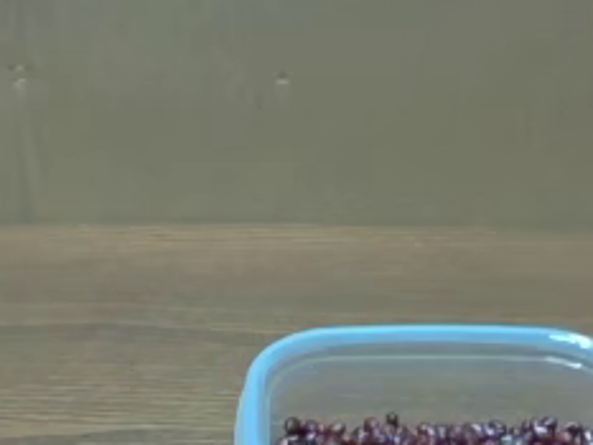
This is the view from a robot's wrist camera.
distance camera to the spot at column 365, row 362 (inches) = 14
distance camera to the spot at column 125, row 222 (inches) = 25
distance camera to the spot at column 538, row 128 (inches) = 24
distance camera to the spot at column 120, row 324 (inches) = 19
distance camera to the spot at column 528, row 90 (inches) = 24
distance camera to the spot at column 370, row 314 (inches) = 20
